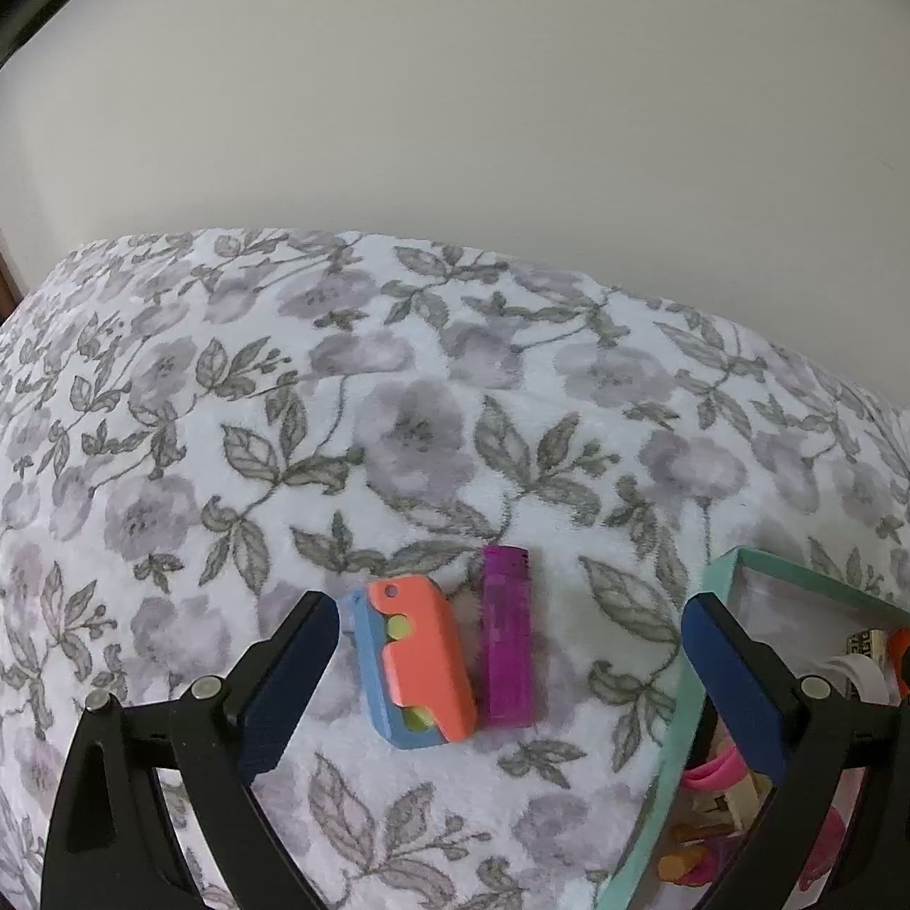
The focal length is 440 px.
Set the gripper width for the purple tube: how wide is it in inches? 0.8in.
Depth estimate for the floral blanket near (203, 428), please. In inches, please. 8.6in.
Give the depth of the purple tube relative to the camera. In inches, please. 6.8in.
